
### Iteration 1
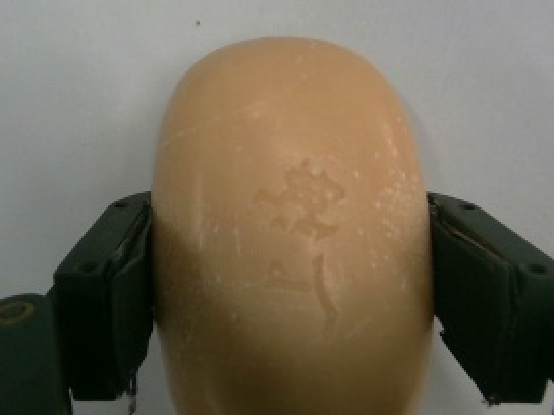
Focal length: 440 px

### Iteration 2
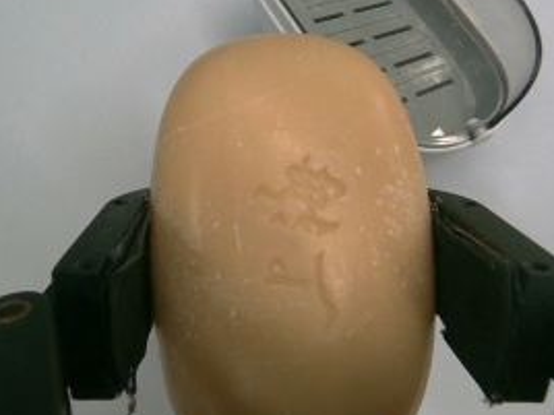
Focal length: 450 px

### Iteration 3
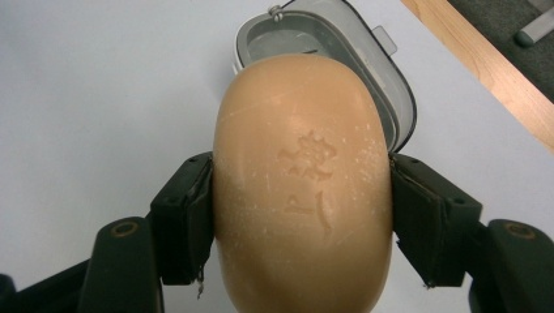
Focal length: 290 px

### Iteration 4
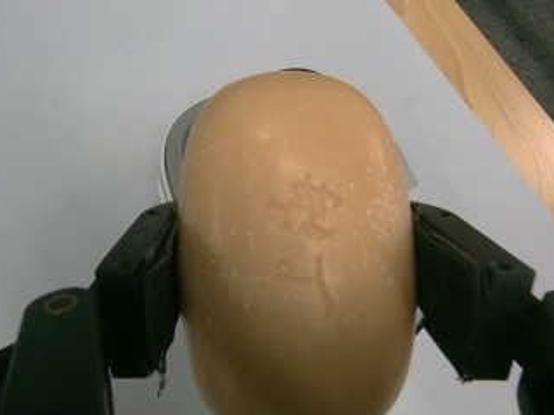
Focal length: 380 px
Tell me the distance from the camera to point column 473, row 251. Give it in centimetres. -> 7.4 cm.
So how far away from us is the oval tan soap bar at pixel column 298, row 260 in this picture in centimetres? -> 7.3 cm.
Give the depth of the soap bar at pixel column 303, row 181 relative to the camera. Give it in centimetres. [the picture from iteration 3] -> 7.4 cm.
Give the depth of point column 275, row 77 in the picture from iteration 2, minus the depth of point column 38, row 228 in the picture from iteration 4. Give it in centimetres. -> -10.2 cm.
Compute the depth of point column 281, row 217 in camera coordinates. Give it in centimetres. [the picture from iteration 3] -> 7.3 cm.
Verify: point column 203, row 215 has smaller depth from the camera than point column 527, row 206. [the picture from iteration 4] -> Yes.
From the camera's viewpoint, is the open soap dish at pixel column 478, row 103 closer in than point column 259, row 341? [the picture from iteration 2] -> No.
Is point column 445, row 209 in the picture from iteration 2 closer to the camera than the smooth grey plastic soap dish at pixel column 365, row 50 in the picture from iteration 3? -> Yes.
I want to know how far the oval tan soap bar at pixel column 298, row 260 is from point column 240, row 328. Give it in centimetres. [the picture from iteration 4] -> 1.8 cm.
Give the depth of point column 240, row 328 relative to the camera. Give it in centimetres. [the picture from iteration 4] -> 7.4 cm.
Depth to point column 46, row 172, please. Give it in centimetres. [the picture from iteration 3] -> 20.1 cm.
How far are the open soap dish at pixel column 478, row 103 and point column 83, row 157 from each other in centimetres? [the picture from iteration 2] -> 17.8 cm.
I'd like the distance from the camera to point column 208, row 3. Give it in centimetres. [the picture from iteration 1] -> 11.4 cm.
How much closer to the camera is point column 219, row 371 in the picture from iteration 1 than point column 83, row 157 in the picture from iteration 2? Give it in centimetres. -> 13.4 cm.
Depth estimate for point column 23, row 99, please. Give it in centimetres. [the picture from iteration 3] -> 21.4 cm.
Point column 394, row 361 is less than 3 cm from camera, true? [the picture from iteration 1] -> No.
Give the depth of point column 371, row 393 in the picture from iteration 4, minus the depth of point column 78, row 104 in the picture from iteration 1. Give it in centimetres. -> -3.1 cm.
